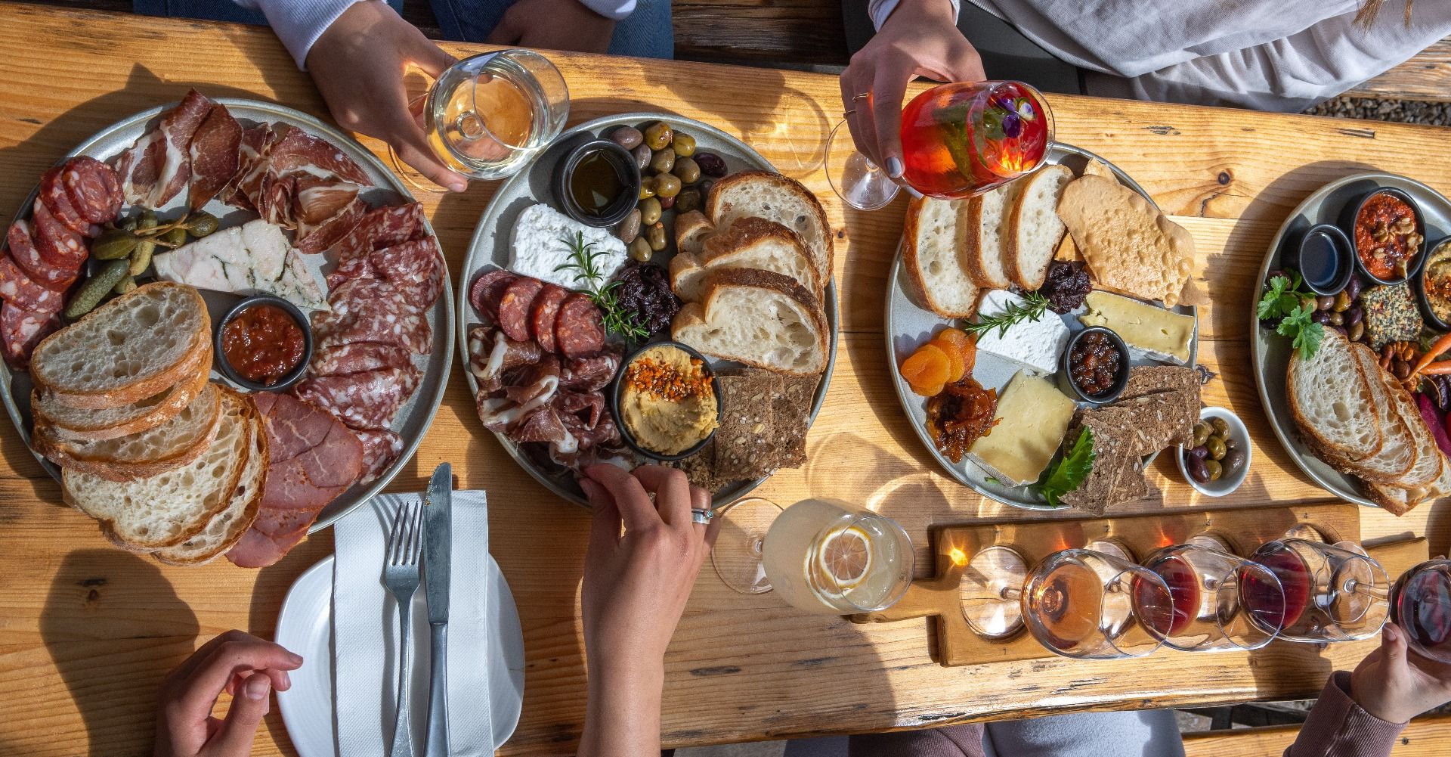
### Between the white plate at x=318, y=654 and the charcuterie platter at x=651, y=308, what's the distance (inches)? Answer in a sentence.
The distance of the white plate at x=318, y=654 from the charcuterie platter at x=651, y=308 is about 14 inches.

### Between the round metal platter at x=537, y=193 and the wine glass at x=948, y=143, what's the distance (inches)? Answer in a sentence.
The distance of the round metal platter at x=537, y=193 from the wine glass at x=948, y=143 is about 13 inches.

### Does the round metal platter at x=537, y=193 have a width larger than 7.3 inches? Return a boolean.
true

### How much jaw opening does the wine glass at x=948, y=143 require (inches)? Tell me briefly.
Measured across, the wine glass at x=948, y=143 comes to 3 inches.

### Figure out the length of the white plate at x=318, y=654. I need it in inches. Answer in a sentence.
At its longest, the white plate at x=318, y=654 measures roughly 7 inches.

### For this image, determine the depth of the white plate at x=318, y=654. I need it in inches. Answer in a sentence.
The distance between the lens and the white plate at x=318, y=654 is 28 inches.

